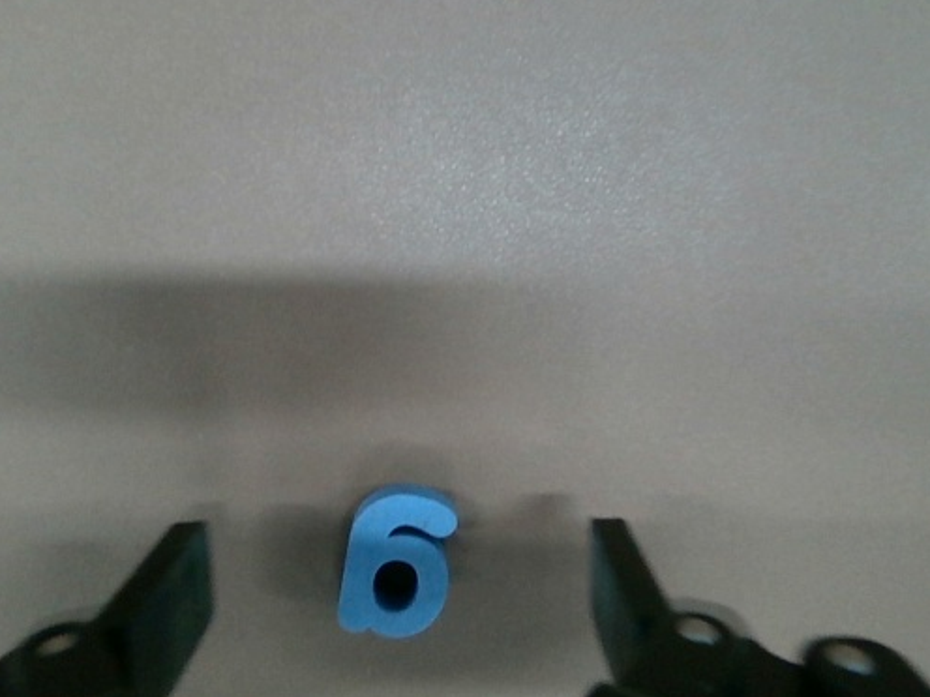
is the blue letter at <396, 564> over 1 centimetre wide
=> yes
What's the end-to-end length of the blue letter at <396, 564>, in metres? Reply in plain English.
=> Measured end to end, the blue letter at <396, 564> is approximately 0.033 metres.
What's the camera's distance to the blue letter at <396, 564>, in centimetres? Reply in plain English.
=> The blue letter at <396, 564> has a depth from the camera of 16.3 centimetres.
